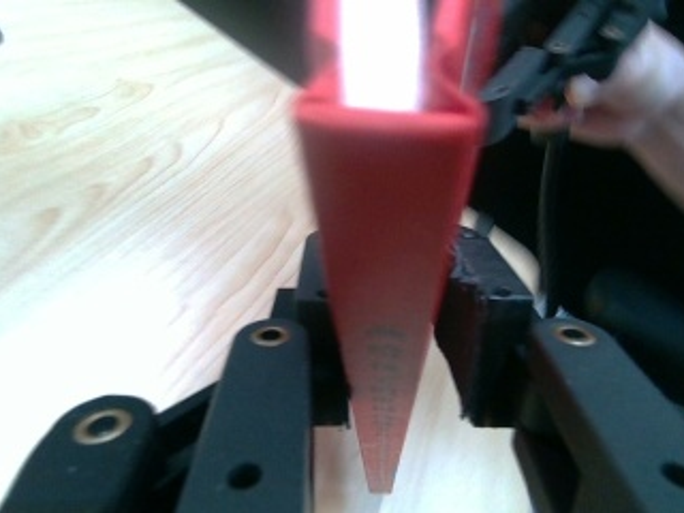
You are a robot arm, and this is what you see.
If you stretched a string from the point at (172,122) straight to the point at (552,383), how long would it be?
around 14.9in
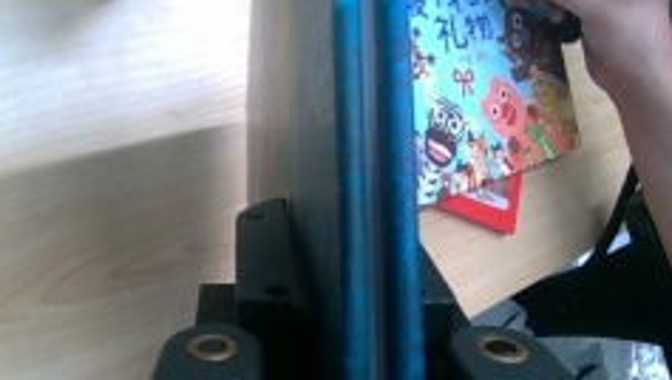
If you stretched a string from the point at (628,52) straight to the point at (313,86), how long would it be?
around 18.0in
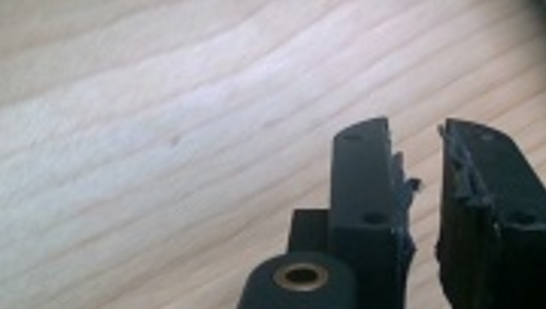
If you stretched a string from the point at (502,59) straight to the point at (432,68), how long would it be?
around 0.8in
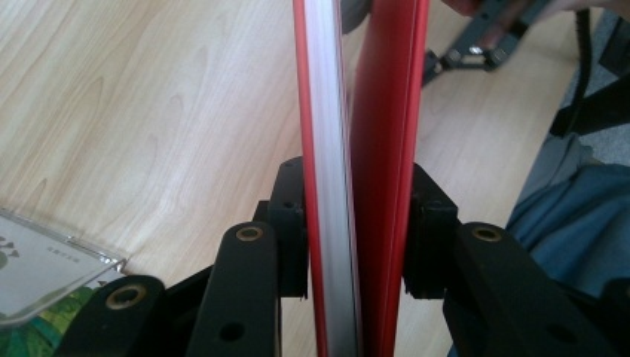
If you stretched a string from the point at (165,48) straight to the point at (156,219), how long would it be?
around 6.0in
